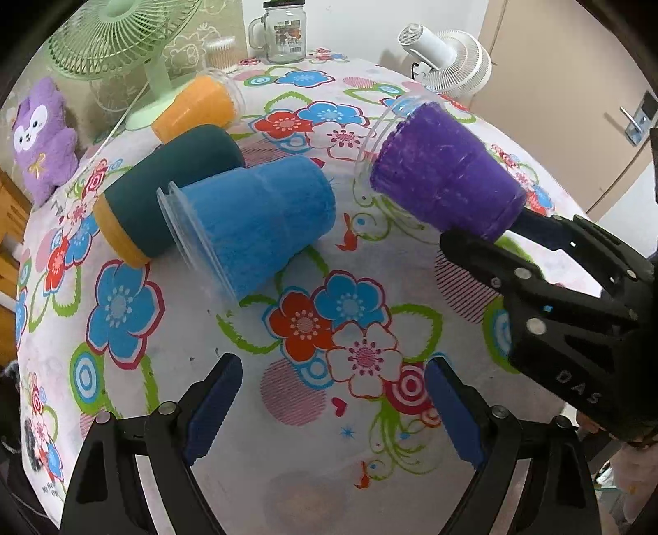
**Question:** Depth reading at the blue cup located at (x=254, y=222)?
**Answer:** Looking through the camera, the blue cup located at (x=254, y=222) is about 10.2 cm away.

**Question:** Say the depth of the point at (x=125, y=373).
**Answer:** The distance from the camera to the point at (x=125, y=373) comes out to 12.1 cm.

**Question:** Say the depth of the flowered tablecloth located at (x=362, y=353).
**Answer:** Relative to the camera, the flowered tablecloth located at (x=362, y=353) sits at a depth of 13.6 cm.

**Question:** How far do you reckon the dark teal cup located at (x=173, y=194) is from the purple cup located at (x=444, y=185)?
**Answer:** The vector from the dark teal cup located at (x=173, y=194) to the purple cup located at (x=444, y=185) has a length of 12.1 cm.

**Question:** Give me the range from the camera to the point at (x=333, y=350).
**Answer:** The point at (x=333, y=350) has a depth from the camera of 13.6 cm.

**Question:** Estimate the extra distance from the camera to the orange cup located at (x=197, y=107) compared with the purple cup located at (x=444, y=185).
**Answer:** The depth offset of the orange cup located at (x=197, y=107) relative to the purple cup located at (x=444, y=185) is 6.4 cm.

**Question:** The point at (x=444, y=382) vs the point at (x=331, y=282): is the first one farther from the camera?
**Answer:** nope

